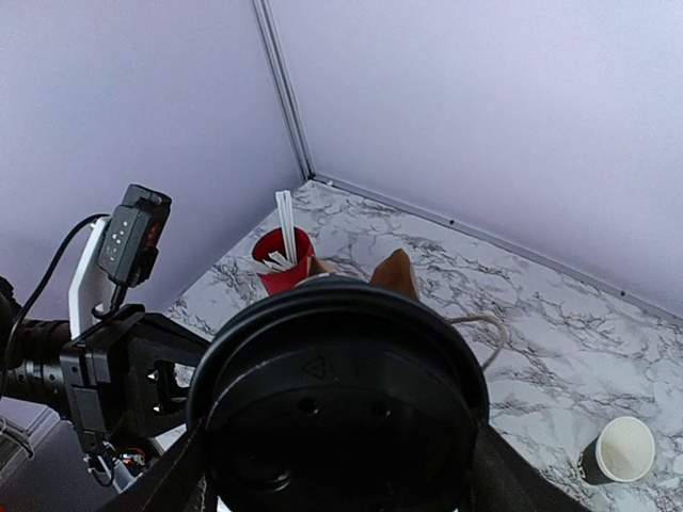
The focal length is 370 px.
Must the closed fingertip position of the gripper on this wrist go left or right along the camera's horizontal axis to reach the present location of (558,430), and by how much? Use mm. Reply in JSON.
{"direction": "right", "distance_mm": 342}

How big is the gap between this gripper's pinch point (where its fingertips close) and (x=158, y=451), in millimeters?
612

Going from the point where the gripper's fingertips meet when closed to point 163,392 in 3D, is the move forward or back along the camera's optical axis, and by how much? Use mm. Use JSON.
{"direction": "forward", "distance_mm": 93}

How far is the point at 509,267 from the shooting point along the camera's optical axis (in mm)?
671

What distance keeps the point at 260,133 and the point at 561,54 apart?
2.269ft

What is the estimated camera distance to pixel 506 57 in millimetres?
480

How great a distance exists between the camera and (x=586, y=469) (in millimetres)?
354

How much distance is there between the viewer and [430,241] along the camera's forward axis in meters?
0.758

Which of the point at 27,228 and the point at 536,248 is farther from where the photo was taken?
the point at 536,248

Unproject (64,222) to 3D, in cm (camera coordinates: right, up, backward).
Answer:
(-51.2, 5.8, -57.3)

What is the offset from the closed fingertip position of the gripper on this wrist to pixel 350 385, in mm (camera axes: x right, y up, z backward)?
(3, 24, 20)

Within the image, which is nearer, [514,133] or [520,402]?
[520,402]

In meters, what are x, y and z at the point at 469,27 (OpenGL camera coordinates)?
(0.217, 0.360, -0.484)

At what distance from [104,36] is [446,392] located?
0.743 metres

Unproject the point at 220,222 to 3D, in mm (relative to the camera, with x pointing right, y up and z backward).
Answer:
(-277, 75, -878)

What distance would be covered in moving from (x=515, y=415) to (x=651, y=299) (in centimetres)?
38.6

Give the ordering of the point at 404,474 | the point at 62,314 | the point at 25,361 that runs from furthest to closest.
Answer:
the point at 62,314 > the point at 25,361 > the point at 404,474

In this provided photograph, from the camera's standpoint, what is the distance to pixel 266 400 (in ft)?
0.247

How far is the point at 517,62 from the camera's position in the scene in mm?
474

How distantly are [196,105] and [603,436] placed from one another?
0.920m

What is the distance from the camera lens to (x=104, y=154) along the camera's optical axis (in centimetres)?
59.3

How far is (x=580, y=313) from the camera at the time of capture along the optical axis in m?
0.566

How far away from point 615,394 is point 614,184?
0.346 metres

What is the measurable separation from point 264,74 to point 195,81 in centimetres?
18.9

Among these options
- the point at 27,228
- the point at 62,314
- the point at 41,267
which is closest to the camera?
the point at 27,228

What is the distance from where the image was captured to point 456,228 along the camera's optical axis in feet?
2.541

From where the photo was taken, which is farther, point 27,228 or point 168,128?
point 168,128
